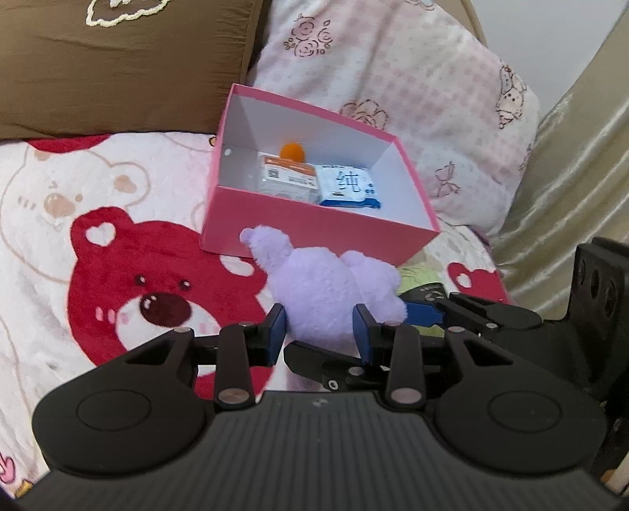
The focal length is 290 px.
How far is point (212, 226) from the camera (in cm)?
28.1
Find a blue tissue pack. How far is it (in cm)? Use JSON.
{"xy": [348, 187], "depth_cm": 46.8}
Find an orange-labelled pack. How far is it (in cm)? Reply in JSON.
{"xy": [289, 179], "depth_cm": 39.7}
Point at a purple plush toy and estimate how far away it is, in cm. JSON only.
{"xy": [326, 291], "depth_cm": 15.3}
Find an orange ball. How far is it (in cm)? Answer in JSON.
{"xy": [293, 150], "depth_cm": 43.2}
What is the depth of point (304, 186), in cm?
40.3
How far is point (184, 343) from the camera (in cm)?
8.4
